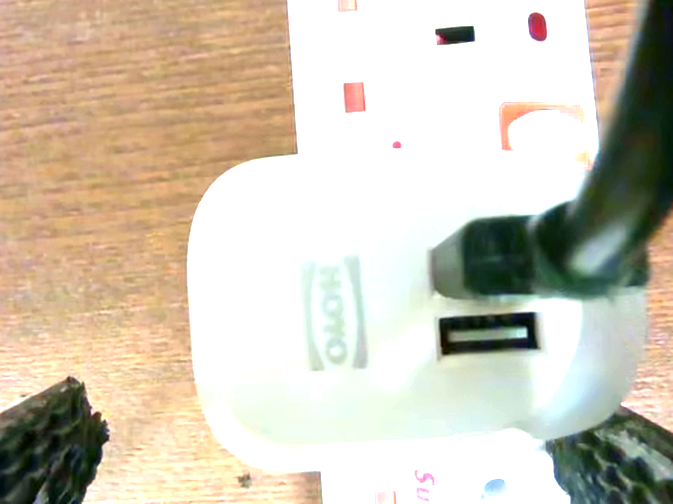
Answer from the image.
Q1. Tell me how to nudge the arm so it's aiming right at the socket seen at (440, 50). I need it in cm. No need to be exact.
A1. Right: 3 cm / up: 6 cm

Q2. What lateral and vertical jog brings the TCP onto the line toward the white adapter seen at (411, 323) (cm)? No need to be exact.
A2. Right: 1 cm / up: 3 cm

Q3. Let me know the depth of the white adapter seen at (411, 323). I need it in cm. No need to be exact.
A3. 7 cm

